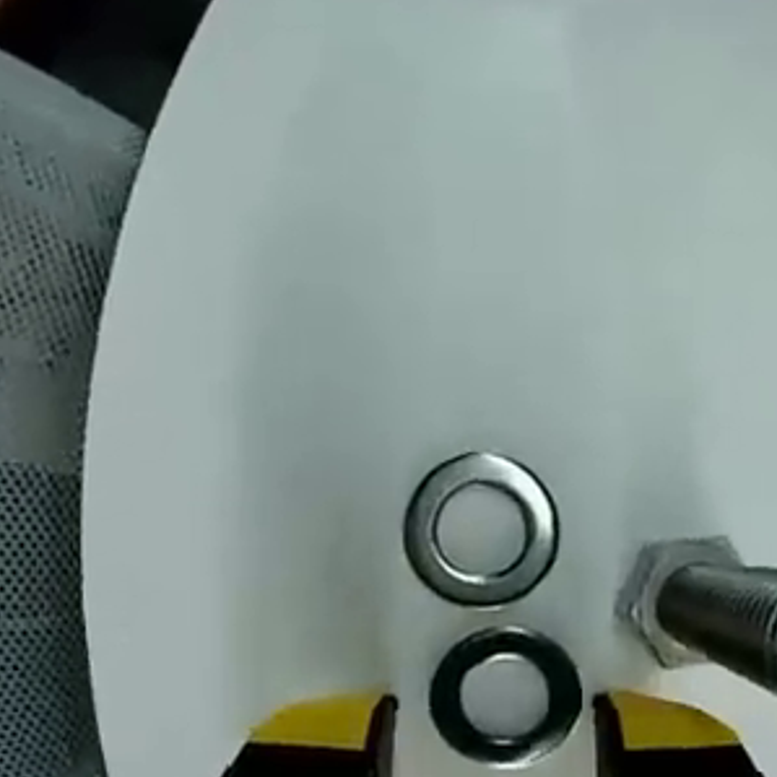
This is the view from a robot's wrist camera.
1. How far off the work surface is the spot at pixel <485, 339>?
0.0 inches
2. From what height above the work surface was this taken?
5.2 inches
